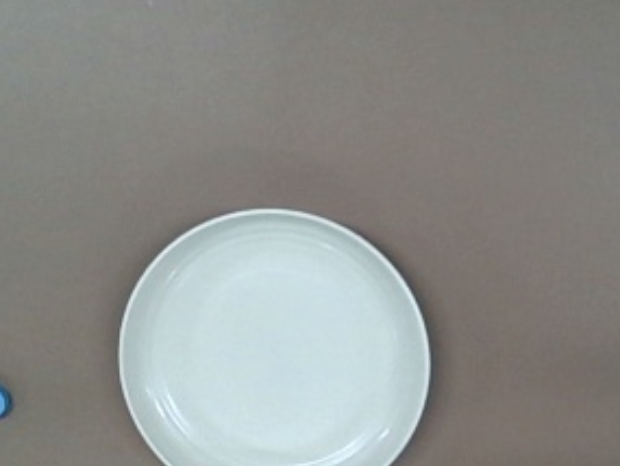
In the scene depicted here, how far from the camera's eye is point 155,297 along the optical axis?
1.786 ft

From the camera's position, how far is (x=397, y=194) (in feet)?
1.76

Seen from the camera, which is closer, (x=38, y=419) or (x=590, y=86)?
(x=590, y=86)

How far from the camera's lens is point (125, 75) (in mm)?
547

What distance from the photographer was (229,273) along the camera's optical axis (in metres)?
0.55

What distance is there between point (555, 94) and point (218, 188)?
0.710 feet

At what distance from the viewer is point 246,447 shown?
0.56 meters

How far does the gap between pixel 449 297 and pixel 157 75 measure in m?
0.23

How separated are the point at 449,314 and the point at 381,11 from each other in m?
0.19

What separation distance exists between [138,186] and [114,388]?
0.453 ft

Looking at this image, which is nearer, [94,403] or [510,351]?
[510,351]

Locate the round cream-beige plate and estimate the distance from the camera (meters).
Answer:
(275,362), 0.552 meters

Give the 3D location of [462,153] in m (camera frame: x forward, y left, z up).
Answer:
(0.528, -0.095, 0.048)

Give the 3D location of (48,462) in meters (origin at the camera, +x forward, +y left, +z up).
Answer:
(0.583, 0.183, -0.161)

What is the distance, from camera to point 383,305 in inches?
20.88

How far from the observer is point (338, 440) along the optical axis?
1.808 ft

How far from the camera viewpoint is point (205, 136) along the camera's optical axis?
546 mm
